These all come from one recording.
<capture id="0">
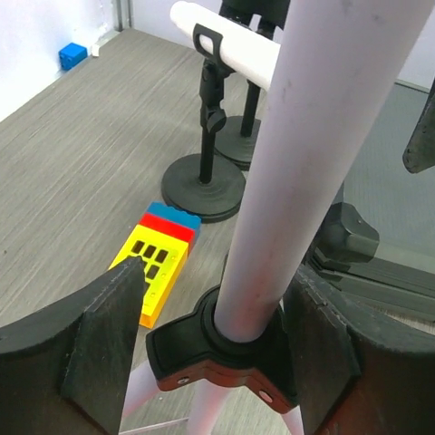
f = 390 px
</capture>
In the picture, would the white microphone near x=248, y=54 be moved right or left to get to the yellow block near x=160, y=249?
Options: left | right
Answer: left
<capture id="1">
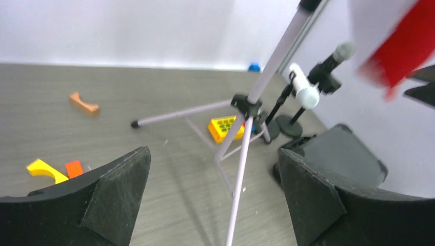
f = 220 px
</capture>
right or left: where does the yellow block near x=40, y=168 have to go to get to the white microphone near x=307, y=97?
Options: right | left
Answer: right
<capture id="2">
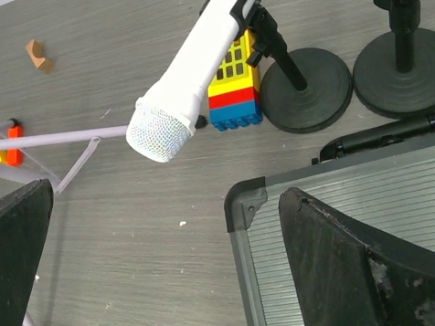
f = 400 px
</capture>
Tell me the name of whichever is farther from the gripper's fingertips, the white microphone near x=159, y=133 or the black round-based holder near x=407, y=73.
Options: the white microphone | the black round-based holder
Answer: the black round-based holder
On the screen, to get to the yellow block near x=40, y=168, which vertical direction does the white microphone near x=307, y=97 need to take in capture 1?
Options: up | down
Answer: down
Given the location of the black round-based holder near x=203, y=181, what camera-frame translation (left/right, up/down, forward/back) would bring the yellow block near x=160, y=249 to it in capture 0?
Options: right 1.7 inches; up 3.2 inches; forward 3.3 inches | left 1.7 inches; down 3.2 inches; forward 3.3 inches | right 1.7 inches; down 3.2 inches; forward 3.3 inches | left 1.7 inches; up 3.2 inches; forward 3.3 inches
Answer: right 1.7 inches; up 3.2 inches; forward 3.3 inches
